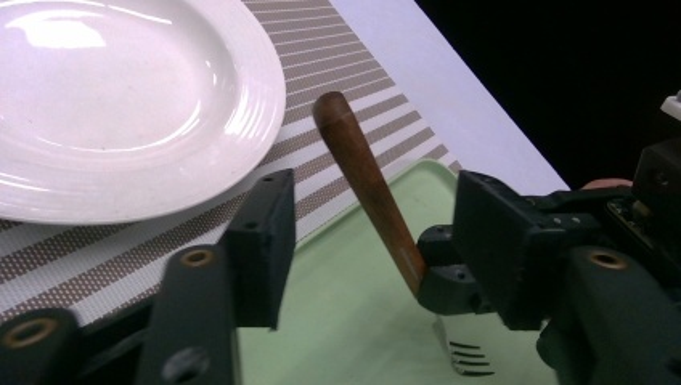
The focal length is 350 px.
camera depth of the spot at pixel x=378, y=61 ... 37.6 centimetres
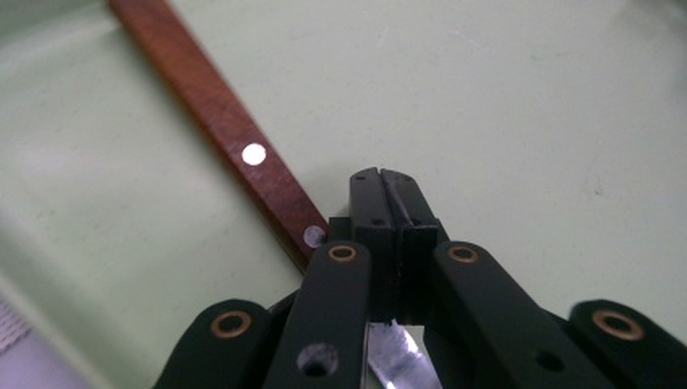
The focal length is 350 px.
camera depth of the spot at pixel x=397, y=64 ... 14.2 centimetres
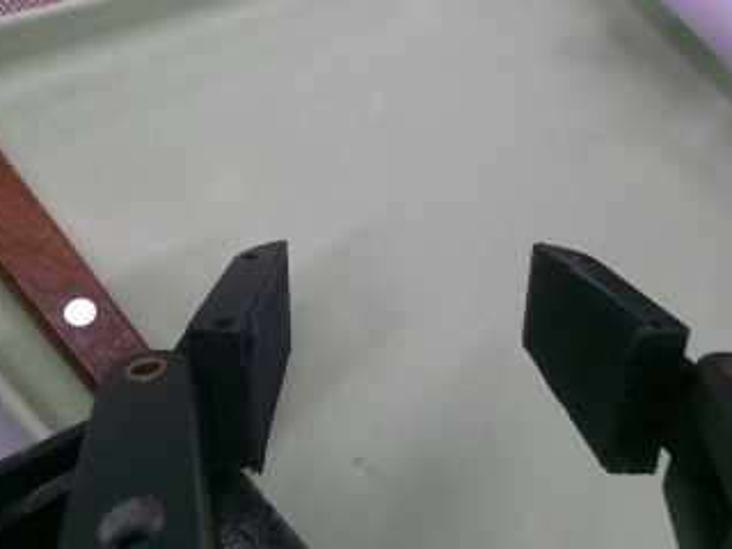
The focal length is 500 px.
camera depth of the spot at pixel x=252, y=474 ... 11.0 centimetres
